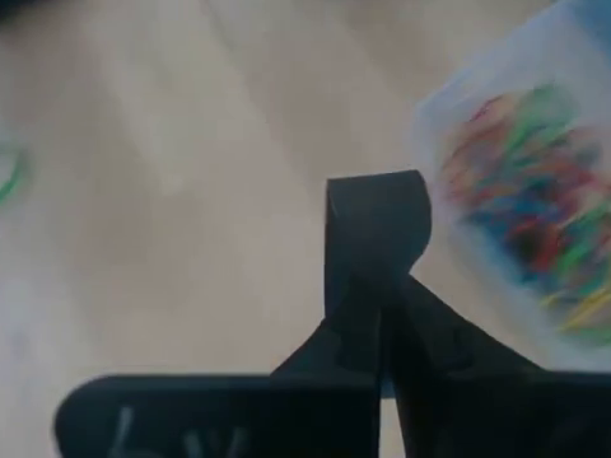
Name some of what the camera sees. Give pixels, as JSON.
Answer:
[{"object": "black rubber band", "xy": [371, 213]}]

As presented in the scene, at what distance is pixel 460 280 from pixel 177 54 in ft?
0.91

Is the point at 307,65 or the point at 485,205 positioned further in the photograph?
the point at 307,65

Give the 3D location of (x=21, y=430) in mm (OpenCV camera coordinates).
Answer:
(-197, 140, 297)

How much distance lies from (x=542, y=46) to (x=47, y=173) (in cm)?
38.5

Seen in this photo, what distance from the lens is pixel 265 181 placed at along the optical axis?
302 mm

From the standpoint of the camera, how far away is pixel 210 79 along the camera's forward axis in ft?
1.07

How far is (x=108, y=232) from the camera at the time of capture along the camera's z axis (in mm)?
315

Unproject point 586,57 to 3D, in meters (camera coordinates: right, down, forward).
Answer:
(0.199, -0.121, 0.279)

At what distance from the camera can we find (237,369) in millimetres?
280

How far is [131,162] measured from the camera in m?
0.32

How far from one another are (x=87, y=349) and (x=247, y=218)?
0.15 metres

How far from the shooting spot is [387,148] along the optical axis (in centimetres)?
29.2

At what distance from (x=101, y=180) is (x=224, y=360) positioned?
0.17m

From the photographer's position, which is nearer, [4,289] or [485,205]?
[485,205]

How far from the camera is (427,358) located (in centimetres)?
6.5

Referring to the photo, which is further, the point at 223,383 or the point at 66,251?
the point at 66,251

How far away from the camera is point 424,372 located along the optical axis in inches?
2.54
